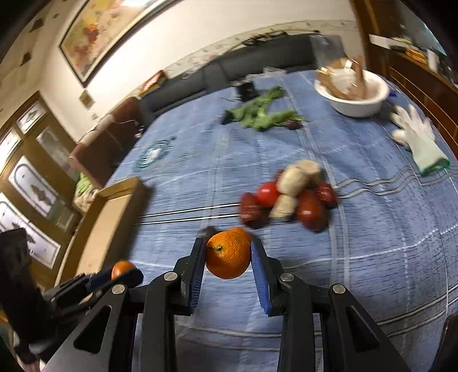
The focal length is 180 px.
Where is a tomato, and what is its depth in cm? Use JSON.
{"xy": [267, 194], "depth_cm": 19.0}
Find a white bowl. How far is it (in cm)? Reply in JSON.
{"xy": [355, 108], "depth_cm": 20.3}
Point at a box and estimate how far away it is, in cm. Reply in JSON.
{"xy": [110, 226], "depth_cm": 32.4}
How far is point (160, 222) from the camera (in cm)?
26.8
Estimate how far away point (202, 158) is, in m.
0.325
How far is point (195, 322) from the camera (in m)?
0.148
